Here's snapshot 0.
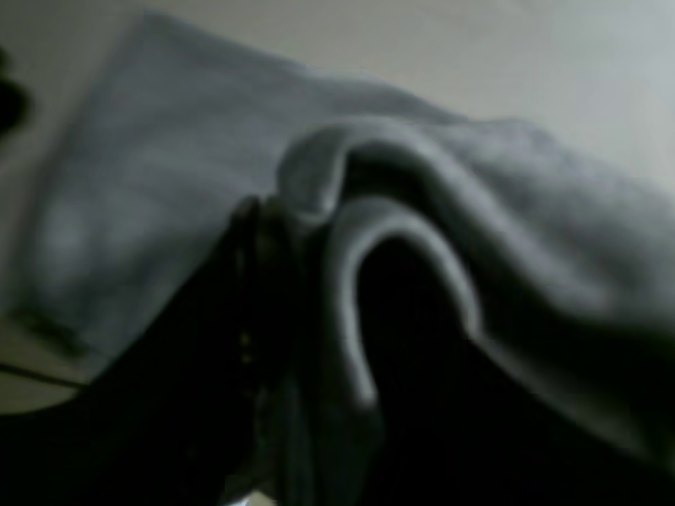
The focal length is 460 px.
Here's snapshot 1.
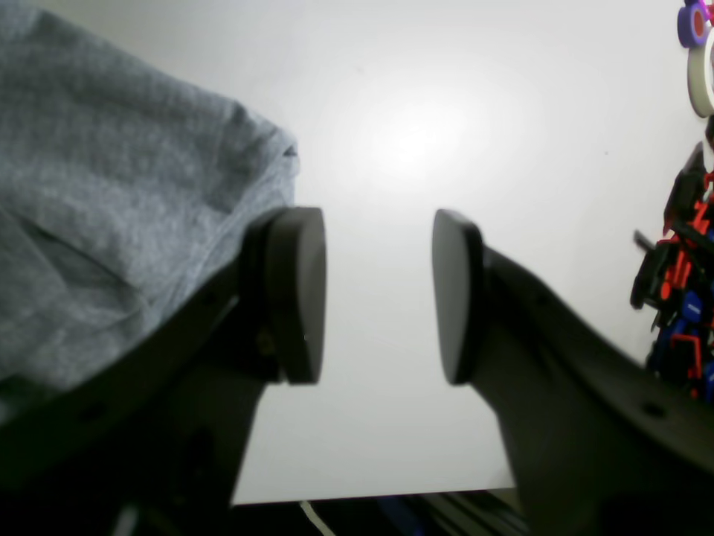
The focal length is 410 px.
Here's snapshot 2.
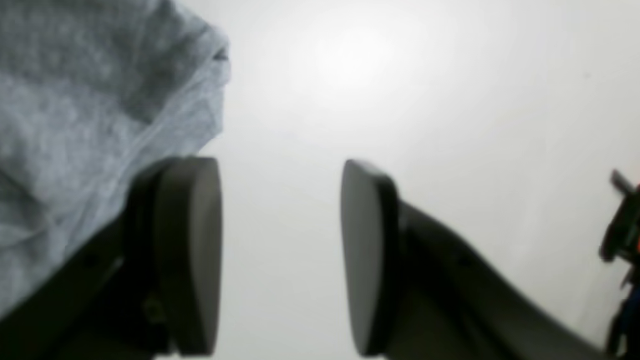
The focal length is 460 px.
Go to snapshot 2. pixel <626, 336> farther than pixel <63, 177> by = 36.6 cm.
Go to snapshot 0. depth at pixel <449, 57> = 24.4 cm.
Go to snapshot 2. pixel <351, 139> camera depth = 29.5 cm.
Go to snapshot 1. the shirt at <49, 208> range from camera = 18.0 cm.
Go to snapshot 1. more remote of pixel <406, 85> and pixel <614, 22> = Pixel <614, 22>.
